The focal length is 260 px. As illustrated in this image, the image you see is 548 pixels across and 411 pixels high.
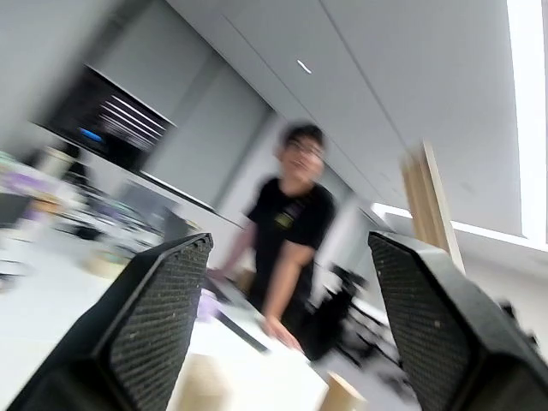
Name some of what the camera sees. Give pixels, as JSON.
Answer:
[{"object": "blurred wooden post", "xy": [433, 205]}]

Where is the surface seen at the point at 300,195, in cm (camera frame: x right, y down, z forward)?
(6.9, -11.3, 108.7)

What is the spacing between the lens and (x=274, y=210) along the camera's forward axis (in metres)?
1.12

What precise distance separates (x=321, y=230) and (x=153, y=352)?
3.319ft

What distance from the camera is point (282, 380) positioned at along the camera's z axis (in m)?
0.67

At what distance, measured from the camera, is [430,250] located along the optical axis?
0.232 ft

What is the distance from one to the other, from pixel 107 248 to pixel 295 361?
767 mm

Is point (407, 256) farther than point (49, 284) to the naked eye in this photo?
No

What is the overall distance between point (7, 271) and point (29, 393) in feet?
2.39

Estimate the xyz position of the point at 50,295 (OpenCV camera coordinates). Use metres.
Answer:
(-0.482, 0.151, 0.534)

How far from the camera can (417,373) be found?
0.07 metres

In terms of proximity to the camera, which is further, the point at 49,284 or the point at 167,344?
the point at 49,284

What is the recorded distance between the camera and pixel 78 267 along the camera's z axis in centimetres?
70.7

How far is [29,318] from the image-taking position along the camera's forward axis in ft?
1.46

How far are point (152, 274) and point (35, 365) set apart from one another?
1.580 feet

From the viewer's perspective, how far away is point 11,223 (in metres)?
0.57

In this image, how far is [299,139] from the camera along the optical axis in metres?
1.01
